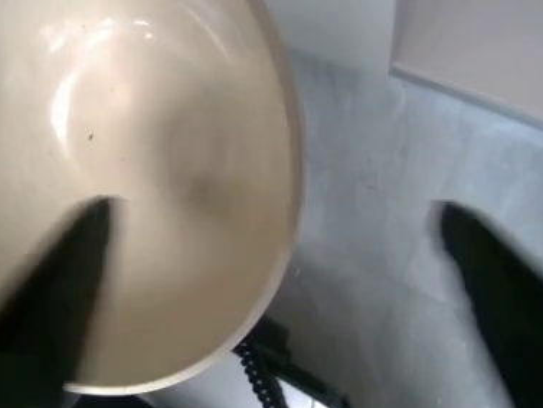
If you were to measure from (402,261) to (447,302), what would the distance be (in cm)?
8.1

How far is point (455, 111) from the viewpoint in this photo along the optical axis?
2.301ft

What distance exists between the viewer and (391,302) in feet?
2.227

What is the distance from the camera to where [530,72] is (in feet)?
1.872

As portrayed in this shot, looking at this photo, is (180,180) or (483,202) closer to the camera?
(180,180)

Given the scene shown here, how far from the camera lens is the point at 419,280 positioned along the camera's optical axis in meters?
0.676

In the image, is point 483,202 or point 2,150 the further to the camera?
point 483,202

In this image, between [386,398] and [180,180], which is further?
[386,398]

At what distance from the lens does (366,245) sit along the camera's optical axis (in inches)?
27.47

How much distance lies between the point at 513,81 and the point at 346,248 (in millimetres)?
301

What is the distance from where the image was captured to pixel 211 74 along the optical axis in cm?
19.2

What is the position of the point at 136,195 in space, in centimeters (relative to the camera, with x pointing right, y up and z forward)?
(-6.3, 0.4, 21.6)

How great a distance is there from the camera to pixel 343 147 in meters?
0.726

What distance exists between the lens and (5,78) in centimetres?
18.9

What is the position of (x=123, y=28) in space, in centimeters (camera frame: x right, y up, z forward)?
(-6.0, 7.1, 19.1)

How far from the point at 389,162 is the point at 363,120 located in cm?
7.5

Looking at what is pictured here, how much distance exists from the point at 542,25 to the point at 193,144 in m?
0.540

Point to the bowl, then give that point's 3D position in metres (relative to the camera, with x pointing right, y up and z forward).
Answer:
(74, 124), at (-0.089, 0.035, 0.208)
